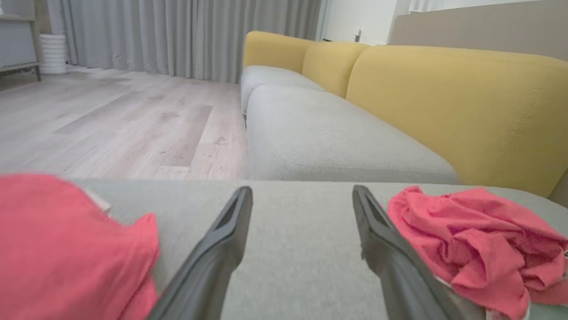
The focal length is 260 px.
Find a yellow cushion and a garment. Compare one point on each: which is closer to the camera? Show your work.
Yellow cushion: pixel (495, 106), depth ≈ 68.4 cm
Garment: pixel (493, 251), depth ≈ 22.3 cm
Compare the depths: 22.3 < 68.4
Closer: garment
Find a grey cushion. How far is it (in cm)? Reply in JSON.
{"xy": [318, 139], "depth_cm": 68.3}
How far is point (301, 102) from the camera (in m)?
1.05
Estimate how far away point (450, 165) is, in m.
0.76
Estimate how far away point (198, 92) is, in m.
2.55
